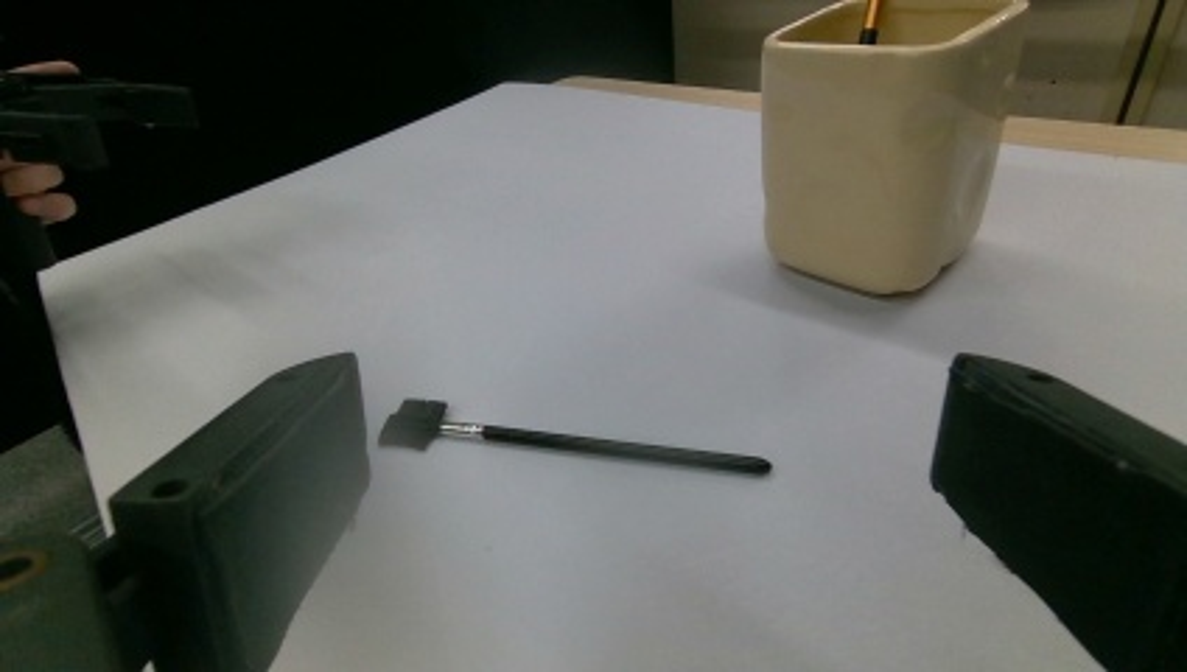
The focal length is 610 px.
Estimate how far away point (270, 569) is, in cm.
6.0
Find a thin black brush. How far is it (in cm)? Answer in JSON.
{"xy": [580, 443], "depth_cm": 23.7}
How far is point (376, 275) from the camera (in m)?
0.39
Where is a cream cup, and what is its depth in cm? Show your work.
Location: (883, 135)
Opposite edges: (762, 148), (998, 148)
Size in pixels = 998 − 762 = 236 px
Real size ≈ 9.6 cm
Distance from the camera = focal length × real size / size in pixels = 610 × 9.6 / 236 = 24.8 cm
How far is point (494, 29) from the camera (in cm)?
105.4
